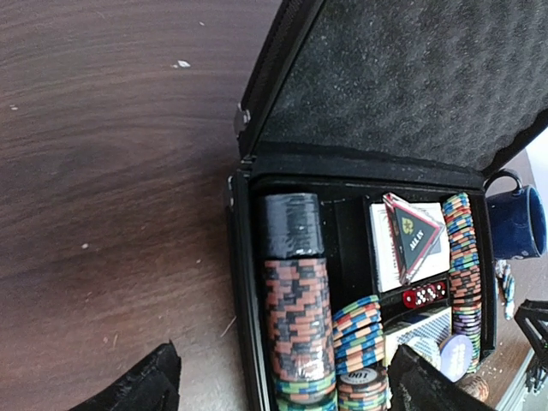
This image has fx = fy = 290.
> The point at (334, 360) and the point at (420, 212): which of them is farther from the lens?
the point at (420, 212)
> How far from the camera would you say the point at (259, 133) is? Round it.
Around 5 inches.
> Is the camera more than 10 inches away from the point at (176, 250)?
Nope.
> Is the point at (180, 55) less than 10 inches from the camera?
Yep.
